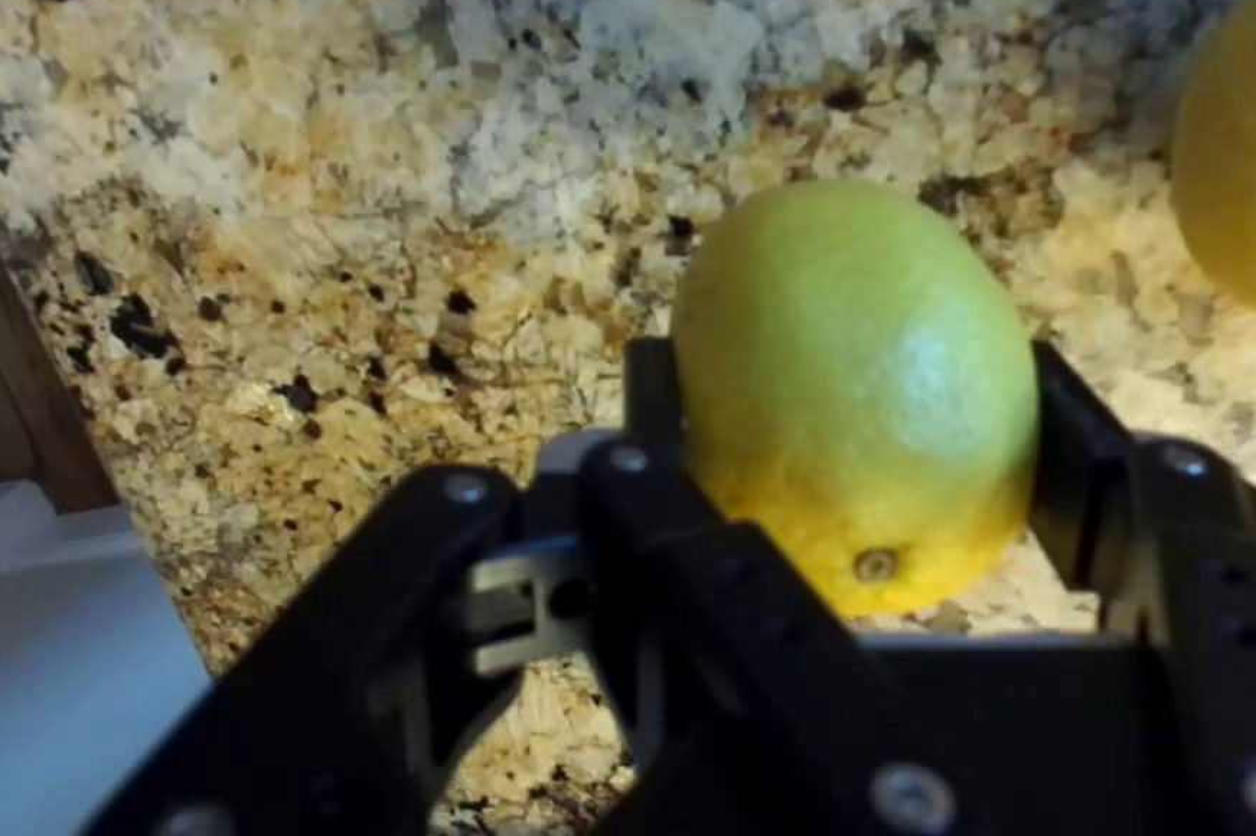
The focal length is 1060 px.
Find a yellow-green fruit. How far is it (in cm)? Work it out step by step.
Pixel: (847, 329)
Endpoints: (831, 182), (885, 611)
Apparent size = √((885 - 831)² + (611 - 182)²) = 432 px
True size ≈ 6.2 cm
Distance from the camera = focal length × true size / apparent size = 1060 × 6.2 / 432 = 15.2 cm
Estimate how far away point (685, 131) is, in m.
0.230
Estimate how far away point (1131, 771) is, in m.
0.082
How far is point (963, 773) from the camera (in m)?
0.072
